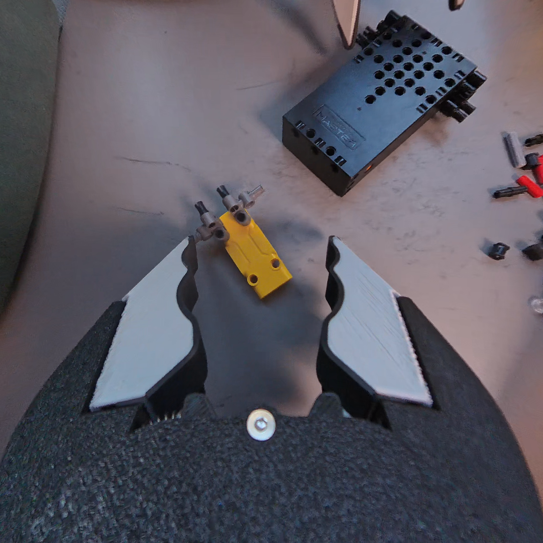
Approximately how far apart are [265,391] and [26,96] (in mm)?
245

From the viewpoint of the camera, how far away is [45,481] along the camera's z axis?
0.05m

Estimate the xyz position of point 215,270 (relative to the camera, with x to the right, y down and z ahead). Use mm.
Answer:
(-36, -1, 159)

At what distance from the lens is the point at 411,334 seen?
7.9cm

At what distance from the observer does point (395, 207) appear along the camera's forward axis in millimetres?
162

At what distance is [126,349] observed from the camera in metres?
0.07

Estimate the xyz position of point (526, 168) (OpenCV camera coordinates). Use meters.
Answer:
(0.159, -0.065, 0.160)

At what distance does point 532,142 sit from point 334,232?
0.14m

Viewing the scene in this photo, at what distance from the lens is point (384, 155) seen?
0.509 feet

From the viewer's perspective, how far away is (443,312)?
5.97 inches

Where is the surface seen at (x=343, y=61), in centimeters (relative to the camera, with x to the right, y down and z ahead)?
(5.1, -15.3, 17.8)

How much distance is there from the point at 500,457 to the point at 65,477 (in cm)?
8.5

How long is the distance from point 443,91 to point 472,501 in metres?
0.19

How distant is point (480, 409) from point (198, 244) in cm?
14.8

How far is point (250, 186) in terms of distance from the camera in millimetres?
167

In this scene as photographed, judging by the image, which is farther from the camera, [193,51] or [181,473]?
[193,51]

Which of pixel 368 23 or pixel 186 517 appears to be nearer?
pixel 186 517

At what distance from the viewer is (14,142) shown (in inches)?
5.95

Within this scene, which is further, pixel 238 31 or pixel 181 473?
pixel 238 31

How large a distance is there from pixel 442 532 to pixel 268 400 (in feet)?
0.38

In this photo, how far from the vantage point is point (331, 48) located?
0.591ft
